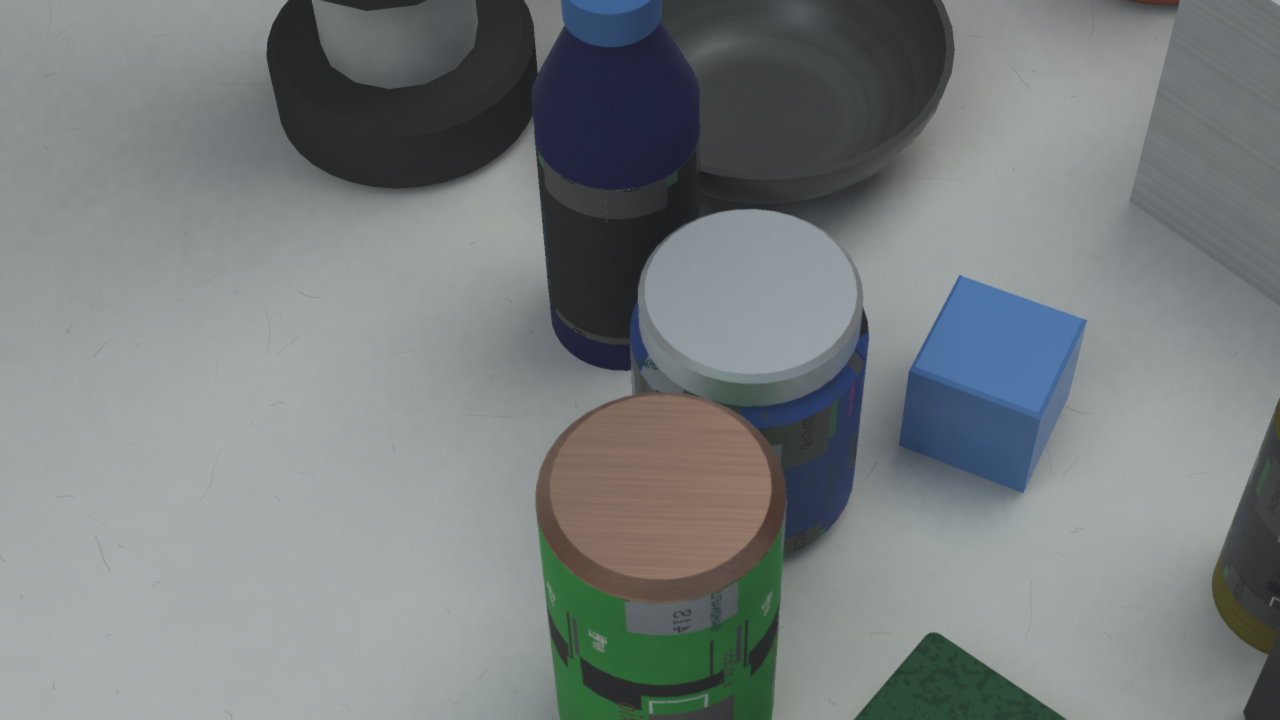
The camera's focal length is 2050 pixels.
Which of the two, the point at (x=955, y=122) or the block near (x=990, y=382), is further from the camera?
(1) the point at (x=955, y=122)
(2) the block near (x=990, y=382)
1
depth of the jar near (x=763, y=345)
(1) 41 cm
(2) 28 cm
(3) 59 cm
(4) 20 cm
3
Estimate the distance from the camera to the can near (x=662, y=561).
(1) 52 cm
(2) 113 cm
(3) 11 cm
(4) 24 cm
1
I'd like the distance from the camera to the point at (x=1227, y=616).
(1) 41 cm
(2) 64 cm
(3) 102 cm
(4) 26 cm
2
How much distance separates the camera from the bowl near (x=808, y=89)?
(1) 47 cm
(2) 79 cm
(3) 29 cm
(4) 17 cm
2
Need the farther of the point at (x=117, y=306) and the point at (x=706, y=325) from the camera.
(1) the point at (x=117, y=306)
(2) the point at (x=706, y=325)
1
